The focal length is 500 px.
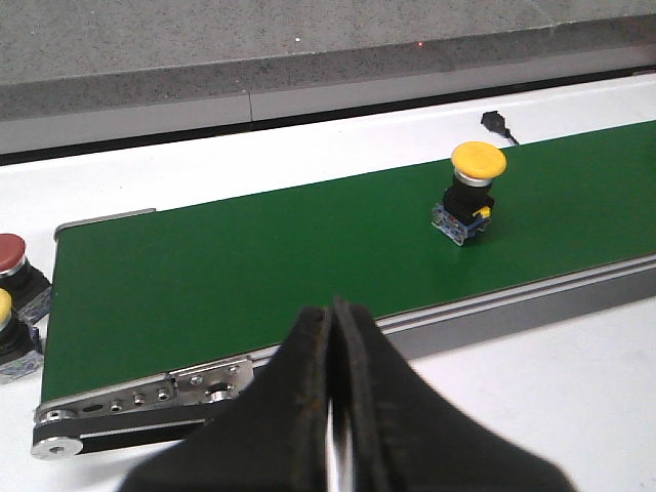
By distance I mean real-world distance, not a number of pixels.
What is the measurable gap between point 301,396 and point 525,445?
0.358m

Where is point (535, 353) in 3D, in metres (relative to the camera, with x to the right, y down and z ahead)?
(0.171, 0.105, 0.420)

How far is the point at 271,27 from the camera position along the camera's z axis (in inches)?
23.39

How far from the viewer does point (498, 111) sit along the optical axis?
0.649 meters

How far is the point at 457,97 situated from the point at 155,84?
0.375 meters

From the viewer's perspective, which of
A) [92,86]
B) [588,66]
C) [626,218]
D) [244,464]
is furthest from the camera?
[588,66]

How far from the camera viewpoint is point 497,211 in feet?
1.410

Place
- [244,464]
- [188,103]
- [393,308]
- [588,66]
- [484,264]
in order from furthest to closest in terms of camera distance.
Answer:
[588,66], [188,103], [484,264], [393,308], [244,464]

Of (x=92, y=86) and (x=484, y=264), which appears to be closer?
(x=484, y=264)

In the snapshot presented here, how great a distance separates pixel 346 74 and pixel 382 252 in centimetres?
27.6

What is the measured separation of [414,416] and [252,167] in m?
0.517

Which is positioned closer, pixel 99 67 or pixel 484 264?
pixel 484 264

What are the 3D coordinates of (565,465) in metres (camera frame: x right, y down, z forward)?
(0.168, 0.171, 0.362)

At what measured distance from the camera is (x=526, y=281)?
14.99 inches

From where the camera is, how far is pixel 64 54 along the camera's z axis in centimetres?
54.0

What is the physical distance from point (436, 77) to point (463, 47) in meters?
0.047

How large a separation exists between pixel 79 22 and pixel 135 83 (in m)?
0.136

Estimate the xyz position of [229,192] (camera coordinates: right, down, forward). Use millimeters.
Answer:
(-107, -36, 541)

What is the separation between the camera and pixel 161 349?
0.336m

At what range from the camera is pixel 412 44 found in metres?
0.581

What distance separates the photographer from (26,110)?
0.525 metres

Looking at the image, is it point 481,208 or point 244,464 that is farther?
point 481,208

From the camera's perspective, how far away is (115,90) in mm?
533
